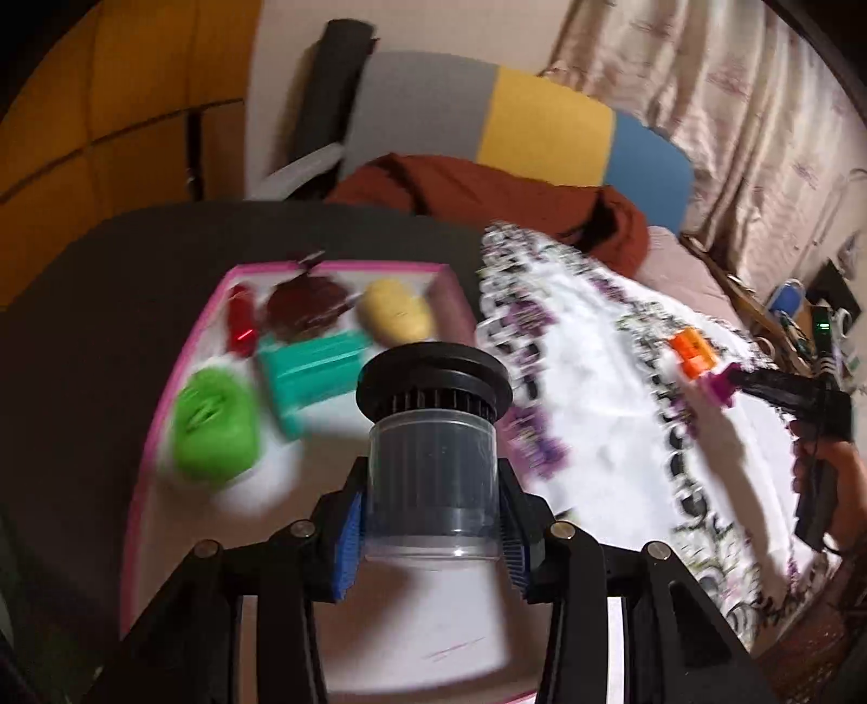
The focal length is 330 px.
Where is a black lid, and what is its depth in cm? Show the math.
Location: (422, 375)
Opposite edges: (358, 381), (509, 382)
Size in the image = √((509 - 358)² + (382 - 381)²) = 151 px
Real size ≈ 5.0 cm
Distance from the camera = focal length · real size / size in the image = 330 · 5.0 / 151 = 10.9 cm
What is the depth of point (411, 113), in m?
0.710
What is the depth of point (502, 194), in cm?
66.7
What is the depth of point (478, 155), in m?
0.776
